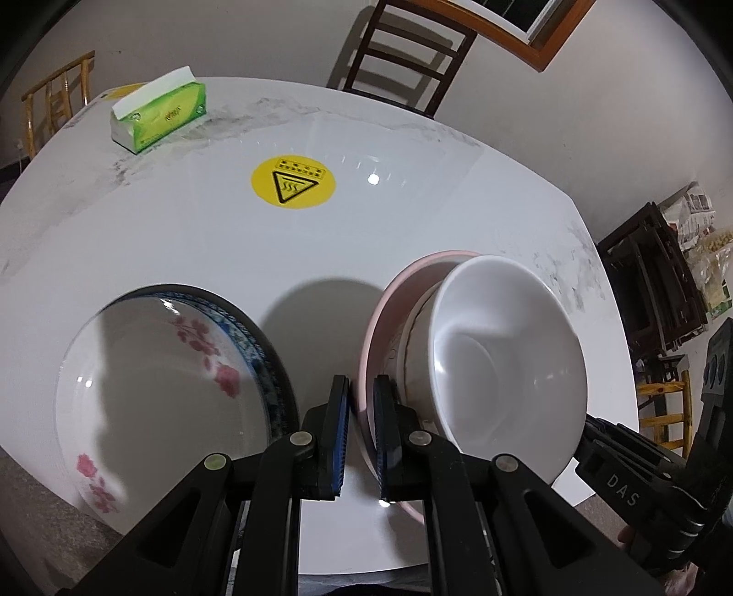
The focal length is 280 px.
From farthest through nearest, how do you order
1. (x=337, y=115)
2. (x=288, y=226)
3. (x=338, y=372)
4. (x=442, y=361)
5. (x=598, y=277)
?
(x=598, y=277) → (x=337, y=115) → (x=288, y=226) → (x=338, y=372) → (x=442, y=361)

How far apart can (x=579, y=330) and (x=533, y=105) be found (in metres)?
1.12

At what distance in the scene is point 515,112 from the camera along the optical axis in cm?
87.7

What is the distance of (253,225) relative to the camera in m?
0.25

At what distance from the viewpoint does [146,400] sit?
15.3cm

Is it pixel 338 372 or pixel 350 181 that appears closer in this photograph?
pixel 338 372

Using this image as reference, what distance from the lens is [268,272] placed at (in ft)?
0.77

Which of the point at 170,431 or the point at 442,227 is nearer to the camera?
the point at 170,431

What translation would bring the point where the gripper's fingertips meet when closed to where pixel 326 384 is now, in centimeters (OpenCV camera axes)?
(-3.0, 2.1, 8.1)

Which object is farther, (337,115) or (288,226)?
(337,115)

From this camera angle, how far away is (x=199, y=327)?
16.6cm

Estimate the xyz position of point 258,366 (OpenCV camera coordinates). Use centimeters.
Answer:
(-7.2, 3.7, 17.9)

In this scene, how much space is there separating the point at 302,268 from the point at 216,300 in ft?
0.29

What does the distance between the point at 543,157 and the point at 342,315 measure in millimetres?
1476

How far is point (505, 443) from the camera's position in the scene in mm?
138

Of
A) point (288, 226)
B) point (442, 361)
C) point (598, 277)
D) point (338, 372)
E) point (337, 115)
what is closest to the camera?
point (442, 361)

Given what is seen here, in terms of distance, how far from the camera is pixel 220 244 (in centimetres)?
23.2

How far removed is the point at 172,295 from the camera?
0.17m

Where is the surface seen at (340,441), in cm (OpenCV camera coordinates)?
(-0.8, 4.0, 8.0)

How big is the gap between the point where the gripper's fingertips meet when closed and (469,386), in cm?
6.9

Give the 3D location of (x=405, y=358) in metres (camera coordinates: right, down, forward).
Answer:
(0.016, 0.018, 0.109)

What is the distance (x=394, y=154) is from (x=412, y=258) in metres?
0.20

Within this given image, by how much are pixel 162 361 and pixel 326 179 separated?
0.855 ft

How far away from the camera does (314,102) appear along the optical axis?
389 millimetres

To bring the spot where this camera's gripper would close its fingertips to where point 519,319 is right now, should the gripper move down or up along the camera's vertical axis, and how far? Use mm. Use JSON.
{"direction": "up", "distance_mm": 30}

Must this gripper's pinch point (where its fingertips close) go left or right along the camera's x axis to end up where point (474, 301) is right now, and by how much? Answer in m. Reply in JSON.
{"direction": "right", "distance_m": 0.061}

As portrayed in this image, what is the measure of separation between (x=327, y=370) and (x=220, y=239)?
0.16 metres
